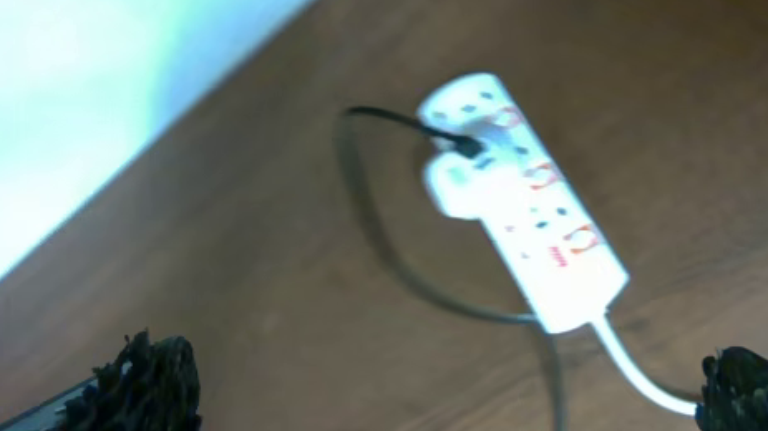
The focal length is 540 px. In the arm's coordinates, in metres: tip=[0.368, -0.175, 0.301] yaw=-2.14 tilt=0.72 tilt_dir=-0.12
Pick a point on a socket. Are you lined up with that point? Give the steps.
Socket: pixel (503, 189)
Where the gripper would land if lowered vertically: (620, 308)
Error right in the image ≈ -0.074 m
Error up in the image ≈ 0.083 m
Image right, in the arm's axes = (cos(yaw), sin(yaw)) = (cos(-2.14), sin(-2.14)) = (-0.539, -0.842)
Image up, in the arm's axes = (-sin(yaw), cos(yaw)) = (0.842, -0.539)
Move = error right × image right + error up × image up = -0.074 × (-0.539, -0.842) + 0.083 × (0.842, -0.539) = (0.110, 0.018) m
Target = tip + move = (0.368, -0.175) + (0.110, 0.018) = (0.478, -0.157) m
Distance to move = √(0.110² + 0.018²) = 0.111 m
Lined up (within 0.02 m)? 0.111 ≥ 0.02, so no
